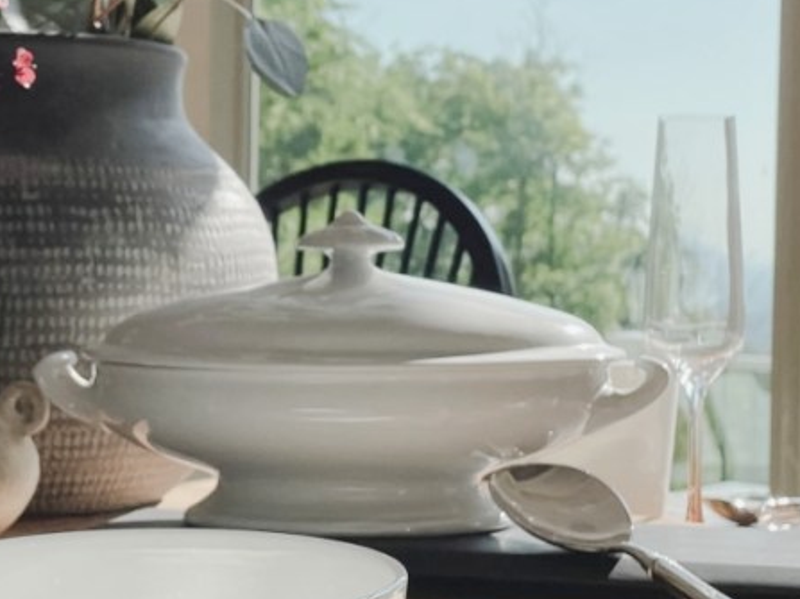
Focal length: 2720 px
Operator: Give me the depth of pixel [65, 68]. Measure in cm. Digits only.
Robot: 130.9
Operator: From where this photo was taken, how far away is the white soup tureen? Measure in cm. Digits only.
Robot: 115.4
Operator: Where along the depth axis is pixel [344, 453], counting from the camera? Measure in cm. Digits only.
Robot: 118.5
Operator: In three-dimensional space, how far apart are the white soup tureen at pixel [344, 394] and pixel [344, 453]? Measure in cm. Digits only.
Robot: 3.9
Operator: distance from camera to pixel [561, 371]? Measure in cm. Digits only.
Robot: 117.5
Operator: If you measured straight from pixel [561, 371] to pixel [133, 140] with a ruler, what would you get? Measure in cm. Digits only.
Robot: 28.0
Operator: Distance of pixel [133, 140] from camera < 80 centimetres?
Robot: No
